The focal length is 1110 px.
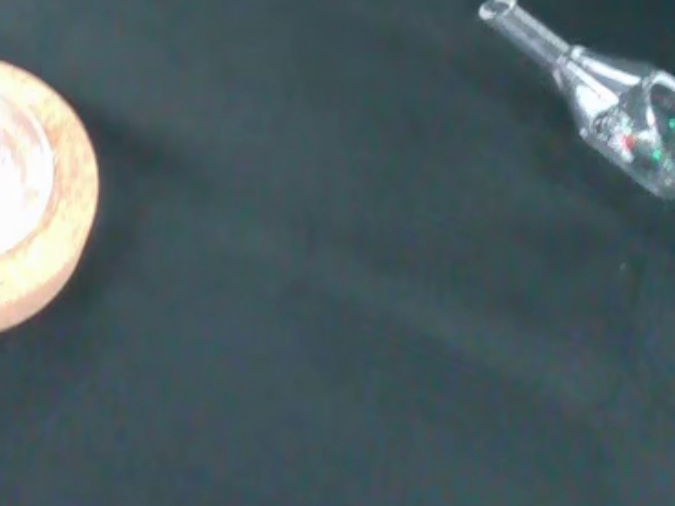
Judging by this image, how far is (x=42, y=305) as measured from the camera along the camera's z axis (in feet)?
1.084

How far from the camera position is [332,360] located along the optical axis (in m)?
0.367

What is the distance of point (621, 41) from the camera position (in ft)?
1.489

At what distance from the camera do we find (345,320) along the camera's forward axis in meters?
0.374

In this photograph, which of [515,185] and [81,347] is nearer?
[81,347]

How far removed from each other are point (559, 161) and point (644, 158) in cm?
3.3

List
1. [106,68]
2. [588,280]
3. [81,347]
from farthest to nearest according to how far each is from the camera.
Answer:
1. [588,280]
2. [106,68]
3. [81,347]

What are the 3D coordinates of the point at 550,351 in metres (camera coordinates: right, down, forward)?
(0.073, 0.034, 0.397)

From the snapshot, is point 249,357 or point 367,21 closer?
point 249,357

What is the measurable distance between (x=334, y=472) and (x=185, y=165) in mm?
111

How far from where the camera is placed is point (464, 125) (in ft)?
1.362

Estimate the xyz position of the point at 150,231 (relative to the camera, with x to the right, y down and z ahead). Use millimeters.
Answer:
(-61, -7, 359)

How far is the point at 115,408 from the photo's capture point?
1.109 feet

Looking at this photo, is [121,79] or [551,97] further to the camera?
[551,97]

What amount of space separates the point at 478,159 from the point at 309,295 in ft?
0.288

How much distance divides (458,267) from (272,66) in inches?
3.81

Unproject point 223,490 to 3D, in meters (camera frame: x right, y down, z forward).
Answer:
(-0.035, 0.072, 0.342)

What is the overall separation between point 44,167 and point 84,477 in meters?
0.092

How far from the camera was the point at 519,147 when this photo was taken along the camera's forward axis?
0.420 metres

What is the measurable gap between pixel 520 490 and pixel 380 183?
4.42 inches

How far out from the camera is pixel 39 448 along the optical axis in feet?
1.071

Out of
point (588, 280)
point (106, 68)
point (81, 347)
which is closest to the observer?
point (81, 347)

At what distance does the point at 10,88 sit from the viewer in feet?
1.048
